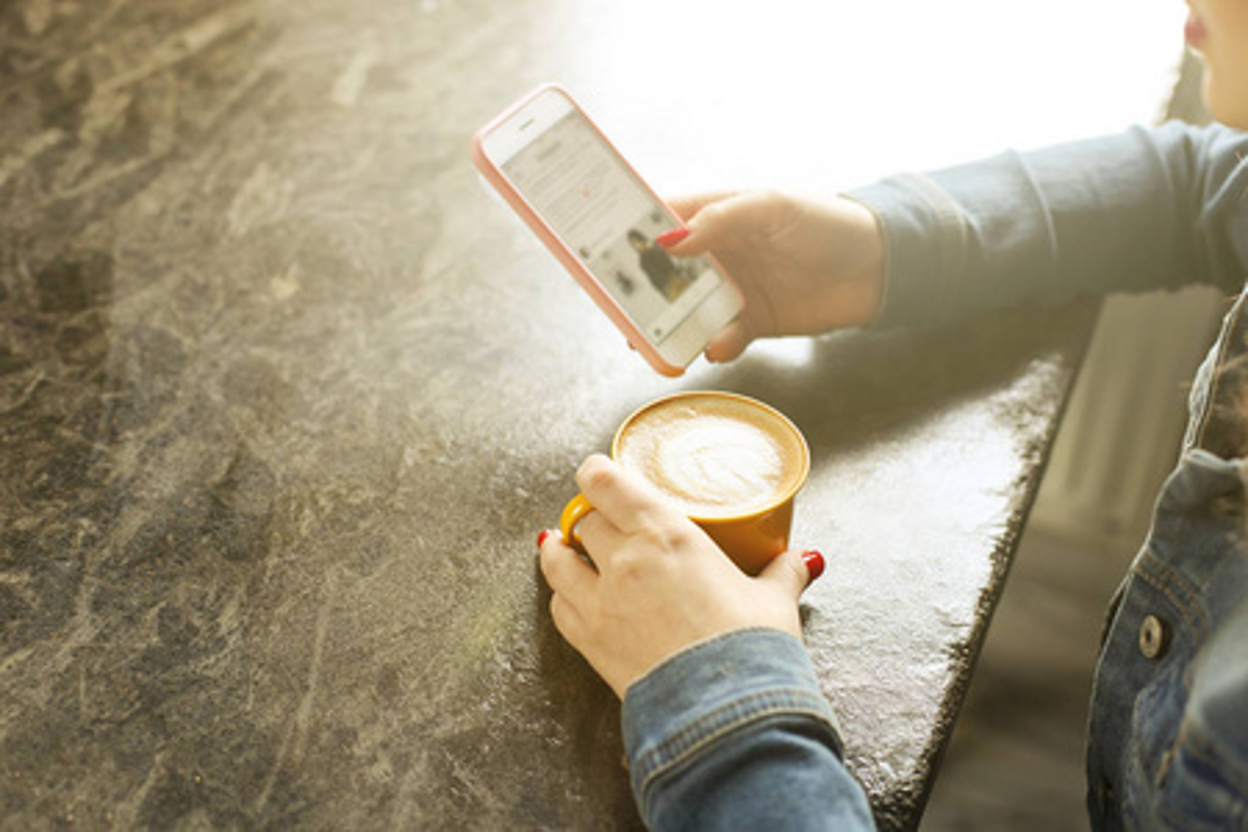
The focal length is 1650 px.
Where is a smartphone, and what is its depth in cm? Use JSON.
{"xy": [605, 226], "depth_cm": 78.1}
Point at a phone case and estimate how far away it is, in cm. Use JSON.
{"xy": [556, 239], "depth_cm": 76.2}
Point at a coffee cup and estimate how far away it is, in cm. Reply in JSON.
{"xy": [714, 470], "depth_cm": 66.7}
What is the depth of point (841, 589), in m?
0.69
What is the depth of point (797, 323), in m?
0.81
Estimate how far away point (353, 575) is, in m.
0.69
